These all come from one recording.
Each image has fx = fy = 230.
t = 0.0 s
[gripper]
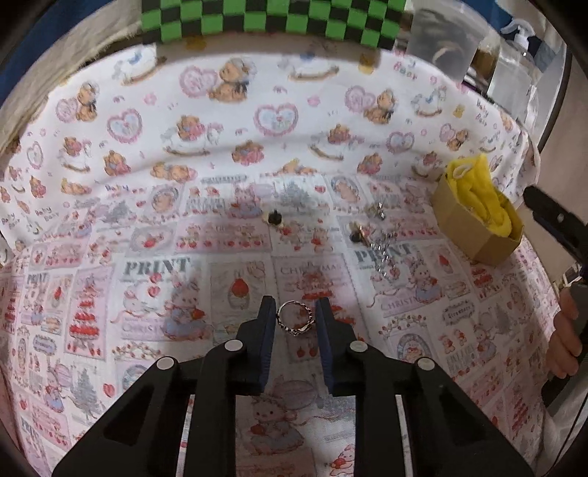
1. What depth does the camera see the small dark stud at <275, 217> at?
approx. 18.0 cm
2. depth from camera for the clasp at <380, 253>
approx. 17.3 cm
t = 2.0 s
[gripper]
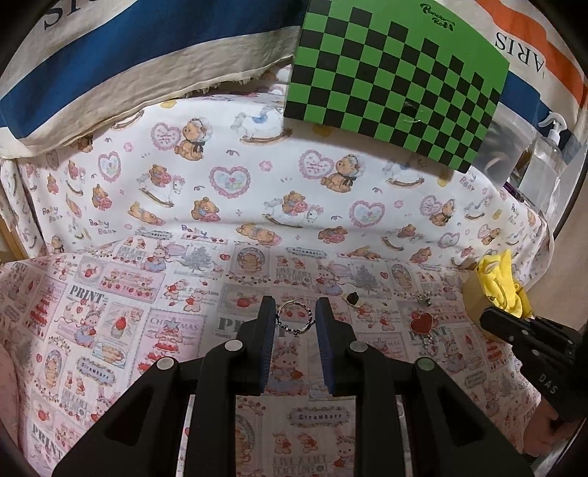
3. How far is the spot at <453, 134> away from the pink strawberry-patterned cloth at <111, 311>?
approx. 32.9 cm
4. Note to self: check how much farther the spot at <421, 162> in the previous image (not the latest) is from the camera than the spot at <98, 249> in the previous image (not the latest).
approx. 8.9 cm
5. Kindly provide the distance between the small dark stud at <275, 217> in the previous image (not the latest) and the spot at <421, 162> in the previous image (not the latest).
approx. 19.6 cm
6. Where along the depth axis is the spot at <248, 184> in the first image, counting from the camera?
approx. 20.4 cm
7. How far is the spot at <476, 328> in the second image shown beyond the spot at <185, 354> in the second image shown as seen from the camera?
approx. 6.4 cm
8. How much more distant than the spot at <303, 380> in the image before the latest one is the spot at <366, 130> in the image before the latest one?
approx. 7.8 cm
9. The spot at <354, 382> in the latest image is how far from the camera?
approx. 6.4 cm
